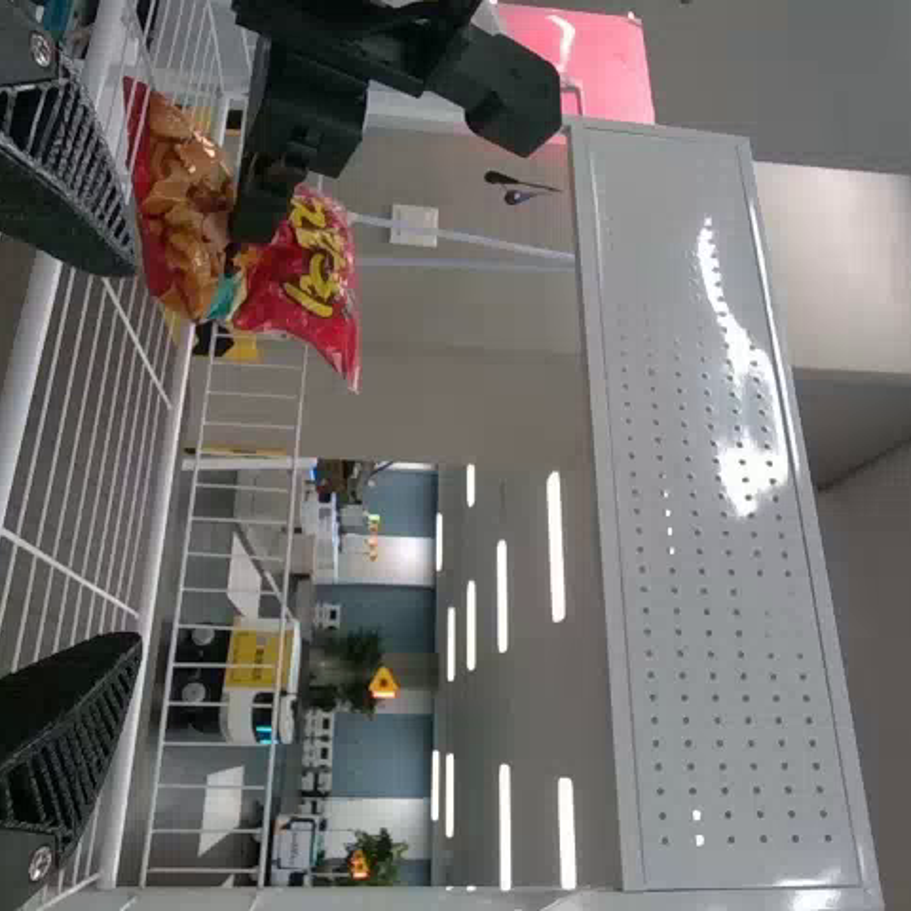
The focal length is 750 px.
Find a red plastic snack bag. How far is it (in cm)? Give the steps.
Pixel: (298, 276)
Edge pixels: (245, 288), (355, 288)
Apparent span = 355 - 245 = 110 px
Actual span: about 8.2 cm
Depth = focal length * actual span / apparent span = 750 * 8.2 / 110 = 55.9 cm
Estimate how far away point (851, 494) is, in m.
2.52
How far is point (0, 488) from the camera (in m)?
0.31
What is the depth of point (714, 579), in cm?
59.7
